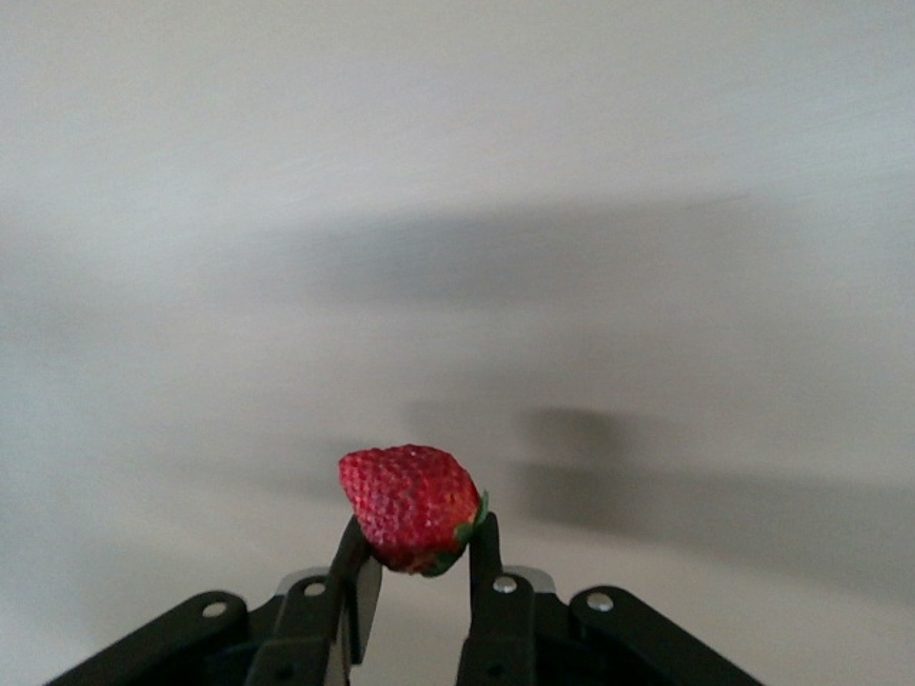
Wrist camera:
the red strawberry seen at (418, 503) distance to camera - 0.140 metres
the red strawberry seen at (418, 503) width (real) - 0.031 metres
